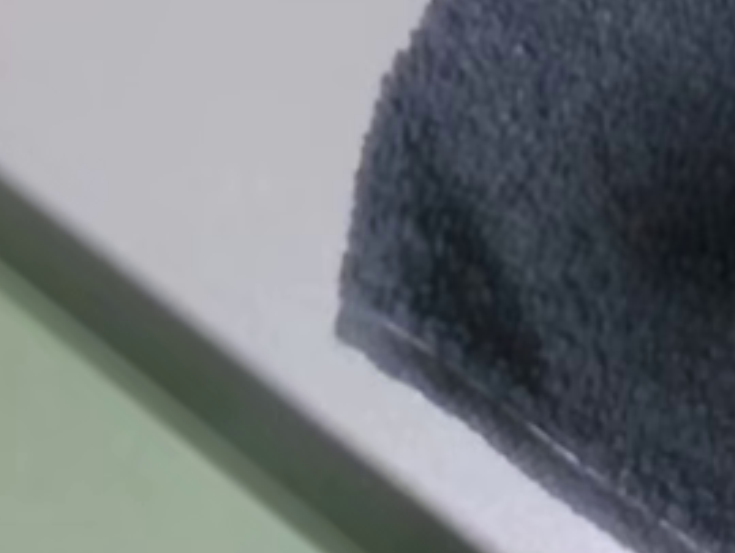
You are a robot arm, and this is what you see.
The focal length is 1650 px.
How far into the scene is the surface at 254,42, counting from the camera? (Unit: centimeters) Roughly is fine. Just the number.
24
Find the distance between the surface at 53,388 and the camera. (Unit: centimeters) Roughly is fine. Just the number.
26
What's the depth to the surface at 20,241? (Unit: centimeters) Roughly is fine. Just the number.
26
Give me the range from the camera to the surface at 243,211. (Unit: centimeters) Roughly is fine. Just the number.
24
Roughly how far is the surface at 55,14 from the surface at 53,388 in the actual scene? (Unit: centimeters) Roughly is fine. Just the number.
6
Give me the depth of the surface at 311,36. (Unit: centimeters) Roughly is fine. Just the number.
23
